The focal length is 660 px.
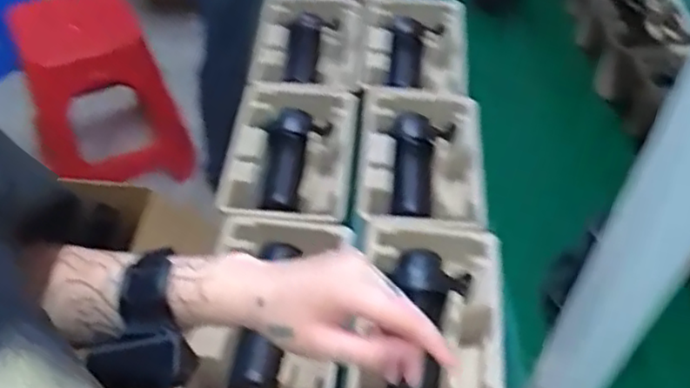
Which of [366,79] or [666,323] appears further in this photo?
[366,79]

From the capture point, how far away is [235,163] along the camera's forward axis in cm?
79.8

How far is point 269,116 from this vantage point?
2.870 ft

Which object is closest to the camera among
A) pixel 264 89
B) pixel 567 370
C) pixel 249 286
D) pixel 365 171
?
pixel 249 286

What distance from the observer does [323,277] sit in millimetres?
427

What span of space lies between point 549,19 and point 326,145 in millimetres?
644

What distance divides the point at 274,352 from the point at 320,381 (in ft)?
0.172

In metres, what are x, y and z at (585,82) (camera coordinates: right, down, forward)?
(0.426, -0.198, 1.166)

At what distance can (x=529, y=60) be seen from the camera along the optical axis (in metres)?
1.310

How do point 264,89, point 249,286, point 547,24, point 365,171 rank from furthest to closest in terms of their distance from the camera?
point 547,24
point 264,89
point 365,171
point 249,286

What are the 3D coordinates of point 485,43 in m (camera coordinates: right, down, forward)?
(0.301, -0.323, 1.413)

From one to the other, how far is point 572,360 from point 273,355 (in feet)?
1.047

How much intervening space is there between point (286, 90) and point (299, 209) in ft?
0.704

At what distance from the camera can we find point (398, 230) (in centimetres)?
75.3

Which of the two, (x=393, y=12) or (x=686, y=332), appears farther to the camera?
(x=393, y=12)

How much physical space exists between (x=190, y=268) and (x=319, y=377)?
0.227 metres

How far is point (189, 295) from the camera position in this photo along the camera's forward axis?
44.2 centimetres

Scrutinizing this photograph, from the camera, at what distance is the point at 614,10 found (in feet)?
3.572

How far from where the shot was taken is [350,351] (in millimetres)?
421

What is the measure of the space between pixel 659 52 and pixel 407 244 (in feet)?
1.858

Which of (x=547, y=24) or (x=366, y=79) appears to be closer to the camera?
(x=366, y=79)

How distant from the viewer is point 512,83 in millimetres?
1347

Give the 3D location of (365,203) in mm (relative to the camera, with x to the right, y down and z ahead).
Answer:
(25, 11, 784)
